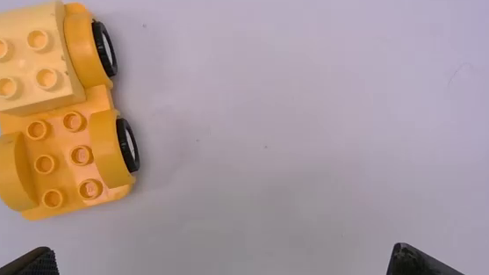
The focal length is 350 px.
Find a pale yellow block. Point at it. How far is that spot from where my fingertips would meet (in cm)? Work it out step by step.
Where the fingertips would meet: pixel (222, 265), depth ≈ 9.5 cm
Pale yellow block: pixel (30, 69), depth ≈ 13.9 cm
Ahead = object depth - fingertip depth = 13.9 - 9.5 = 4.4 cm
Right of the fingertips ≈ -7.8 cm
Down from the fingertips ≈ -6.3 cm
Straight-line distance = √(ahead² + right² + down²) = √(4.4² + (-7.8)² + (-6.3)²) = 10.9 cm
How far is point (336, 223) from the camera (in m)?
0.185
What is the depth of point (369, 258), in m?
0.186
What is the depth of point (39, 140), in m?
0.153
